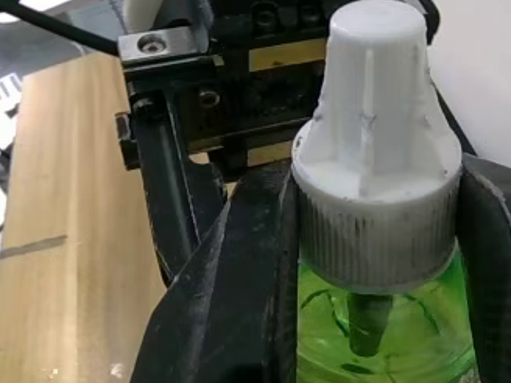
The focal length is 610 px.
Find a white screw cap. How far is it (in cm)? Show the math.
Pixel: (377, 153)
Edges: (377, 0), (377, 293)
Size in pixels = 293 − 0 = 293 px
True size ≈ 4.4 cm
Distance = focal length × true size ÷ size in pixels = 610 × 4.4 ÷ 293 = 9.2 cm
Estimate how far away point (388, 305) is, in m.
0.097
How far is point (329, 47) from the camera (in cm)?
8.6
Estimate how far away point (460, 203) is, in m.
0.091
